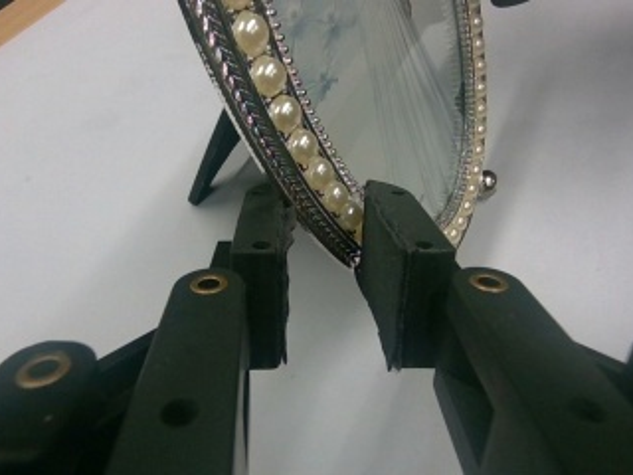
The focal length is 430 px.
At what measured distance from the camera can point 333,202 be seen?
0.102 metres

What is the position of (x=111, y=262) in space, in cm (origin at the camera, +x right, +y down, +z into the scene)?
(-9.3, 1.1, 19.2)

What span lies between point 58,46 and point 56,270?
210mm

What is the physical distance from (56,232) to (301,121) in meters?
0.168

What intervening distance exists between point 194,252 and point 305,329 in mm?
63

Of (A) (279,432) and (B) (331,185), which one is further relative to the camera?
(A) (279,432)

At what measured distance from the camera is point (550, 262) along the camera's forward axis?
17.5 cm

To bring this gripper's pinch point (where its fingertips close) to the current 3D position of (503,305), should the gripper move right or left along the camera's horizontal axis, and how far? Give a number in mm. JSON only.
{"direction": "right", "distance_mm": 30}

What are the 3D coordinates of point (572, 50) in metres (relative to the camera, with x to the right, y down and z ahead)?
(0.147, -0.108, 0.251)

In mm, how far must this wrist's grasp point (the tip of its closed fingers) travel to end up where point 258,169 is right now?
119

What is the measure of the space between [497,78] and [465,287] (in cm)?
20.7

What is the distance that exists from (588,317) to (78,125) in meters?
0.277

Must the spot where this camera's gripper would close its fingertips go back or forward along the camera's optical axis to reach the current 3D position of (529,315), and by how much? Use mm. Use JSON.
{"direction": "back", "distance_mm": 38}

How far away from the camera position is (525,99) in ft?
0.758

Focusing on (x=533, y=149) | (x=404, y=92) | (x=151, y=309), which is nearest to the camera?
(x=404, y=92)

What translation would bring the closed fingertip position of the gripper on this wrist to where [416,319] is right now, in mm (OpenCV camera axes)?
(19, 21, -24)

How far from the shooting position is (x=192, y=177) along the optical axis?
21.8cm

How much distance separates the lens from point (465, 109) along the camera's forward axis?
0.549 ft

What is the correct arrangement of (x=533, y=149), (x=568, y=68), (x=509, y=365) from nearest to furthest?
(x=509, y=365), (x=533, y=149), (x=568, y=68)

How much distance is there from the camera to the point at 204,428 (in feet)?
0.156

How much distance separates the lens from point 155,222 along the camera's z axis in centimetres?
20.3

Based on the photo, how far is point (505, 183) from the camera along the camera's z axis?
0.200 m

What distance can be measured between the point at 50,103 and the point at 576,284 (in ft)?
1.006

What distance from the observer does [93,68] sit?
28.7 cm

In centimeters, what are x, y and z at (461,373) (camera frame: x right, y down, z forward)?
(2.6, 2.4, 7.8)

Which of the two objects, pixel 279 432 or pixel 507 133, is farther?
pixel 507 133

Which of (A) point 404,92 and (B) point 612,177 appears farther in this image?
(B) point 612,177
